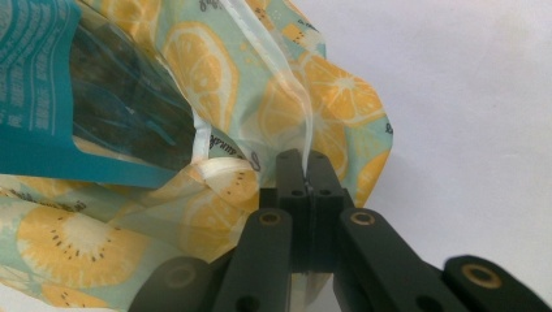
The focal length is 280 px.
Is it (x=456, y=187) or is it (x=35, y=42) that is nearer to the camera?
(x=35, y=42)

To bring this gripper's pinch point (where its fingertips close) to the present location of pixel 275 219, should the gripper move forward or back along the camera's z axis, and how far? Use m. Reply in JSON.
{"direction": "back", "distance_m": 0.039}

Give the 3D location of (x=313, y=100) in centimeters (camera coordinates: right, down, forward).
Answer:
(1.8, -2.6, 13.3)

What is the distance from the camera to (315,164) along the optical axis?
0.103 meters

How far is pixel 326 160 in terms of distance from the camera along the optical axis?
4.23 inches

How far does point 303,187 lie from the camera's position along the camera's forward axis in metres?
0.085

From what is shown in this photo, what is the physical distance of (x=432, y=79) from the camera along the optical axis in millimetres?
211

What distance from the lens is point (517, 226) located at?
0.179 meters

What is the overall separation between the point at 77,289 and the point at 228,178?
0.213 ft

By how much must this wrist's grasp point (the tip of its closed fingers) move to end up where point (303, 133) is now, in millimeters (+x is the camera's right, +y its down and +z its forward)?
(4, -16, 12)

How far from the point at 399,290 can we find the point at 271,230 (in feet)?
0.098

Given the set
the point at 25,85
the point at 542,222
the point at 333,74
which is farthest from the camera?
the point at 542,222

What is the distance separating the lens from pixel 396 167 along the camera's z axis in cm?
20.3

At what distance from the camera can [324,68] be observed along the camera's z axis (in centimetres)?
14.7

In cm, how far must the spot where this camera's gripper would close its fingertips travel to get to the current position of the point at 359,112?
4.2

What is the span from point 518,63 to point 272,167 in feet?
0.672

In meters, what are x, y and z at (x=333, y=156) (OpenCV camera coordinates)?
(0.026, 0.000, 0.128)

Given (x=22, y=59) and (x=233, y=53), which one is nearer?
(x=22, y=59)

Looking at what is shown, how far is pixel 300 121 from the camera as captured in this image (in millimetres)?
123

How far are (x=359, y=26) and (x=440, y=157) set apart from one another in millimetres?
123

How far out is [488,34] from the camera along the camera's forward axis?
210 millimetres

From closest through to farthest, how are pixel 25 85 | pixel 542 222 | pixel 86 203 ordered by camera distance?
1. pixel 25 85
2. pixel 86 203
3. pixel 542 222

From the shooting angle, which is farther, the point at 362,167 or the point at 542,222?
the point at 542,222

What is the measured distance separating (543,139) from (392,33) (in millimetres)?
128

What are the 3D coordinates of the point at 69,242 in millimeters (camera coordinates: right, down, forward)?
(-68, 29, 92)

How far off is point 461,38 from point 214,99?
20.4 cm

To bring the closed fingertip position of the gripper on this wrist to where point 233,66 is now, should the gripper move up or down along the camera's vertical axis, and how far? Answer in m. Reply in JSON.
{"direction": "up", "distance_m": 0.042}
